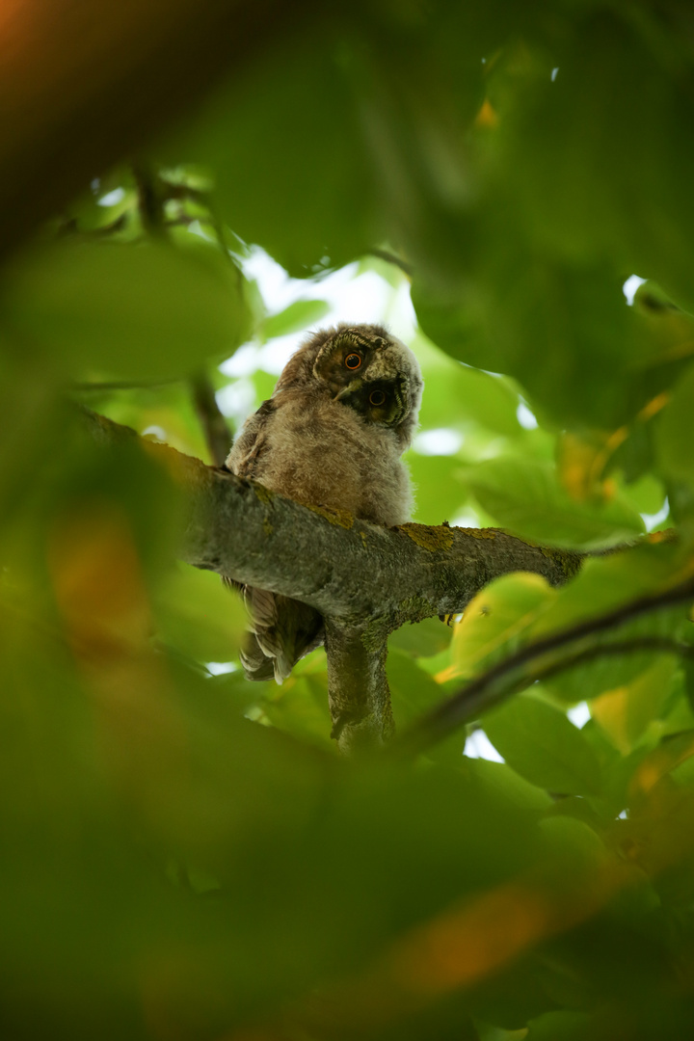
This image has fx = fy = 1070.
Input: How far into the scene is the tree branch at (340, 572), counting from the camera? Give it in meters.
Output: 0.722
